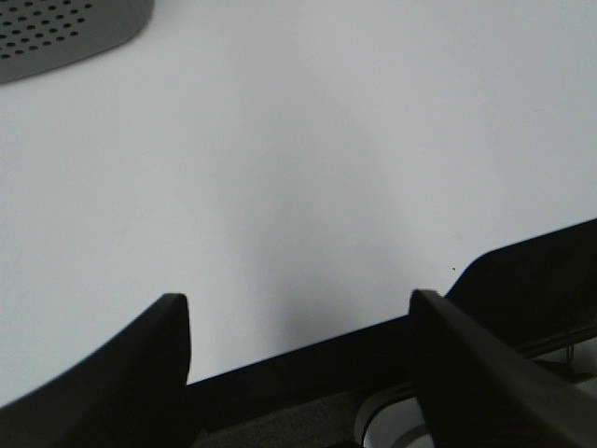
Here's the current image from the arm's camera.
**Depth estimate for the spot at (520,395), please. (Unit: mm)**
73

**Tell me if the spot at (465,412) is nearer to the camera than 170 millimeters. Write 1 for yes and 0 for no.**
1

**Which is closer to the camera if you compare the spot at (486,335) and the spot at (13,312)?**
spot at (486,335)

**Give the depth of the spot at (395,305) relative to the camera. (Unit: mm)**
327

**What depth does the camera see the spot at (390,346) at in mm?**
326

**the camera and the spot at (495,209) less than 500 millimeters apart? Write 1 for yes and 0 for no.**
1

